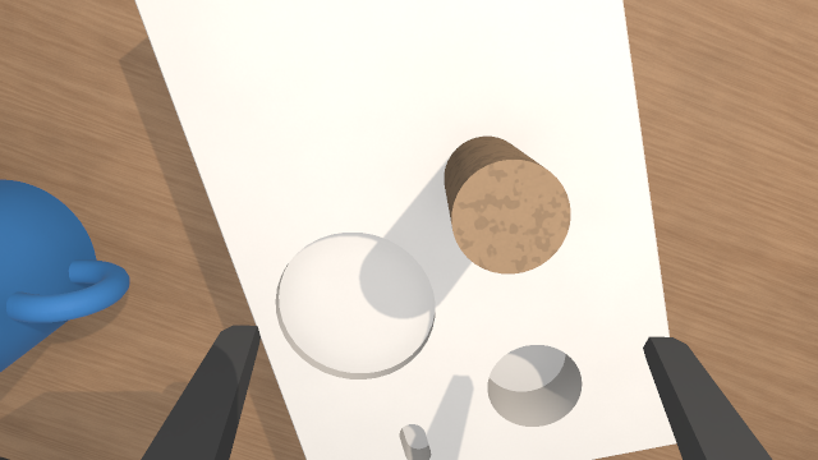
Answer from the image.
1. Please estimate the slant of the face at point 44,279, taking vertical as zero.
3 degrees
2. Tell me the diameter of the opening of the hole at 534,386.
3.3 centimetres
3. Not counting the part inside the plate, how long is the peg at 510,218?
5.0 centimetres
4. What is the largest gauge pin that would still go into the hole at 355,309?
5.5 centimetres
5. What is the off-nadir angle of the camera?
16 degrees
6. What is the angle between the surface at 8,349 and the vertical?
3 degrees
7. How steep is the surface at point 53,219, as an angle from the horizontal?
87 degrees
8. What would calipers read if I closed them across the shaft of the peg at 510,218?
2.6 centimetres
